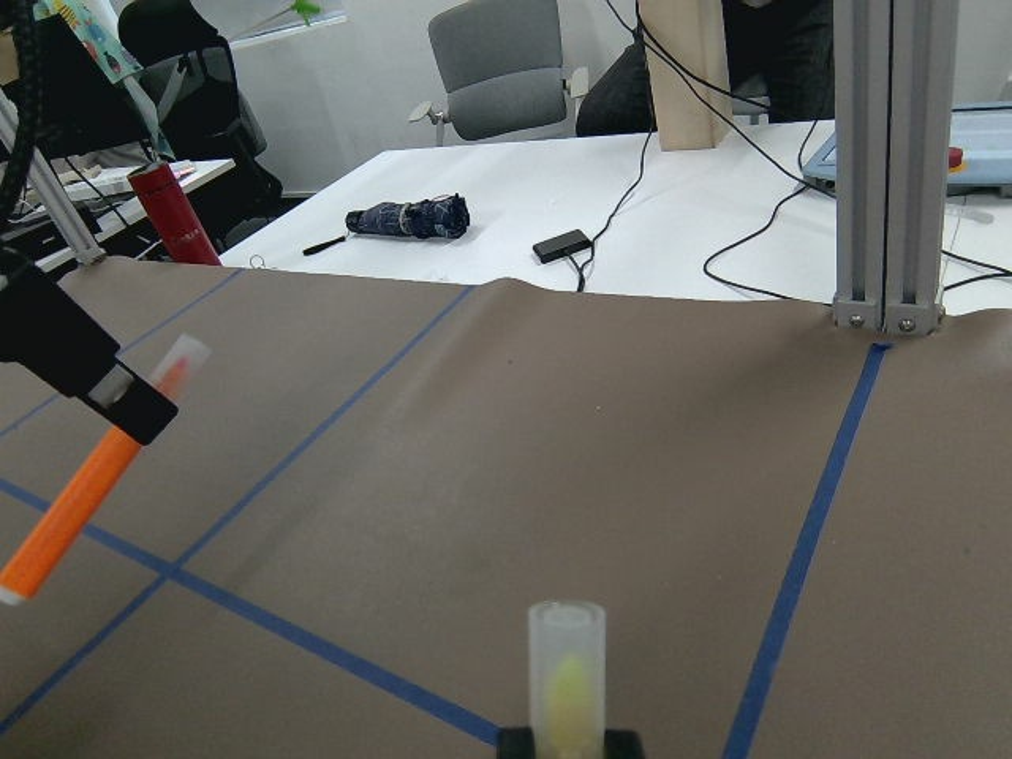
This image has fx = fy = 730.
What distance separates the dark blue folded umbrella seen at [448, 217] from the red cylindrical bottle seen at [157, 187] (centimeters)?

44.3 centimetres

